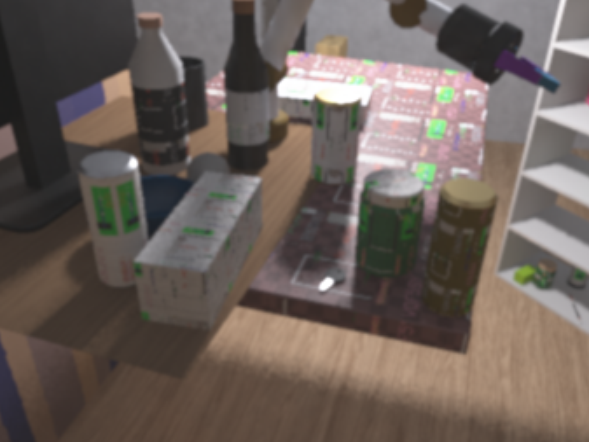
Going straight from the bottle at column 245, row 91 to the jar at column 388, row 222 covers 306 mm.
The estimated distance from the spot at column 131, row 376 to the can at column 458, row 245 is 1348 mm.
Relative to the camera, the spot at column 280, row 65 is deeper than the jar at column 388, row 222 by 286 mm.
The camera's distance to the bottle at column 245, row 91 comes out to 774 mm.
The scene depth at the spot at column 315, row 151 is 786 mm.
Seen from the camera, the can at column 458, row 245 lies at a depth of 521 mm.
The spot at column 46, row 214 is at a depth of 709 mm.
